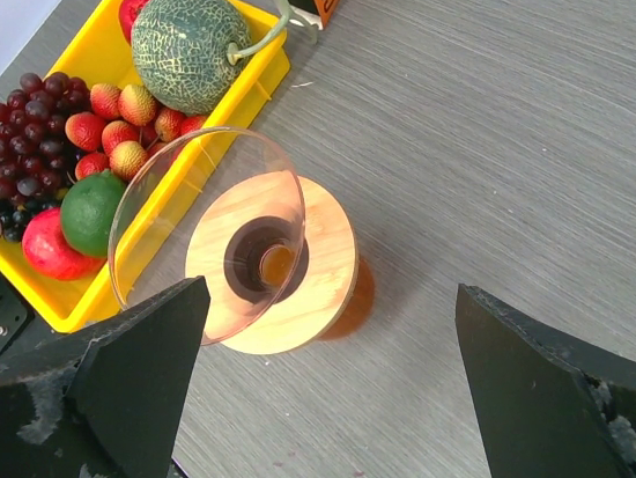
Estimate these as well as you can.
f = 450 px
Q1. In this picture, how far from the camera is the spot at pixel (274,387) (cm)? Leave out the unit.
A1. 41.7

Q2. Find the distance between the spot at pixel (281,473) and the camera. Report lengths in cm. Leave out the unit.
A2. 39.5

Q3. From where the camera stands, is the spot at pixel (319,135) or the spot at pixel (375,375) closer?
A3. spot at pixel (375,375)

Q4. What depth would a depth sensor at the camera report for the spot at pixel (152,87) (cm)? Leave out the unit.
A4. 44.4

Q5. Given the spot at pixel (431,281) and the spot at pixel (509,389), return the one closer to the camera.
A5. spot at pixel (509,389)

